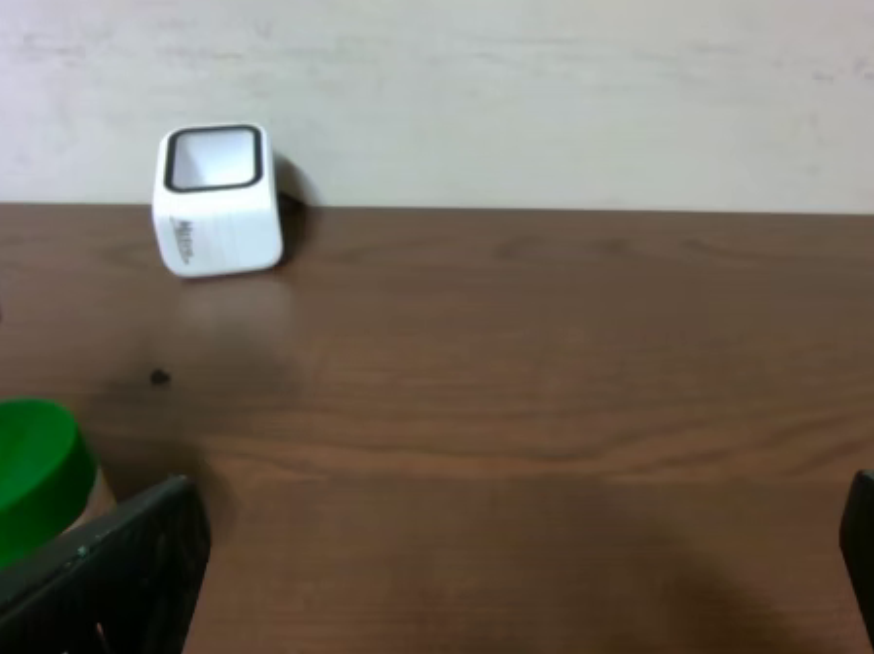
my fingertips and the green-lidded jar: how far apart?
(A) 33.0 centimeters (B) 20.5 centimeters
B
